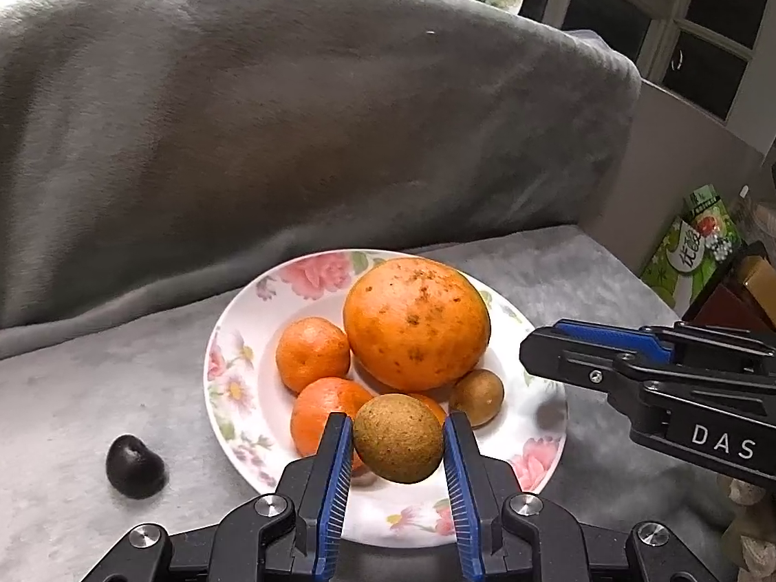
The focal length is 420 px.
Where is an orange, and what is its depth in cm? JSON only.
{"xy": [312, 347], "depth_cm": 19.0}
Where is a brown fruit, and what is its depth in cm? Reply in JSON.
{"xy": [397, 435], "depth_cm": 11.0}
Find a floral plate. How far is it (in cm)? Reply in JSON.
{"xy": [248, 400], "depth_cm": 17.9}
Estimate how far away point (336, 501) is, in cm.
8.7
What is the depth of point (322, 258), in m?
0.248
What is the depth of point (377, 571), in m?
0.152
